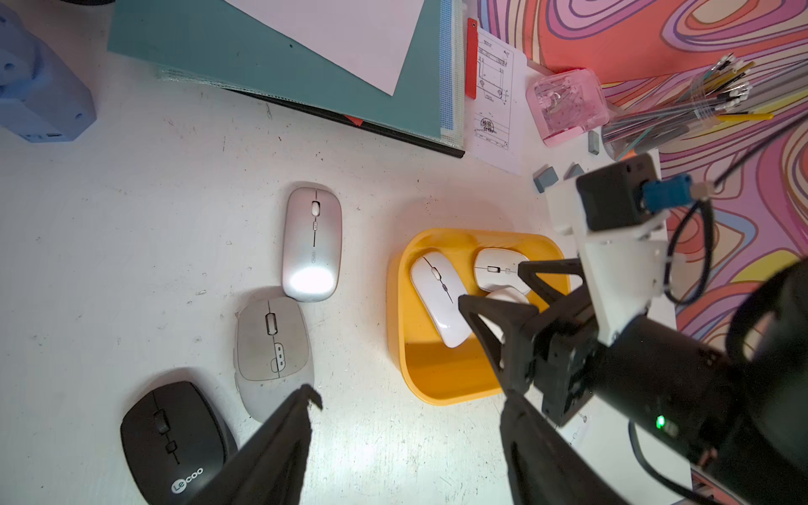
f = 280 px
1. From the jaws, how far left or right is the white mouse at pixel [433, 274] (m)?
0.03 metres right
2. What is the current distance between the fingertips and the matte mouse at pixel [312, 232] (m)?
0.22 metres
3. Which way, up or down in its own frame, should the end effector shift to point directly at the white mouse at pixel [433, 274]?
down
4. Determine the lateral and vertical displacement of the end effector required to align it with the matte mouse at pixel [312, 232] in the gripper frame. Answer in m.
0.09 metres left; 0.03 metres down
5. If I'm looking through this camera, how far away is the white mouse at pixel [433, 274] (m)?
0.33 metres
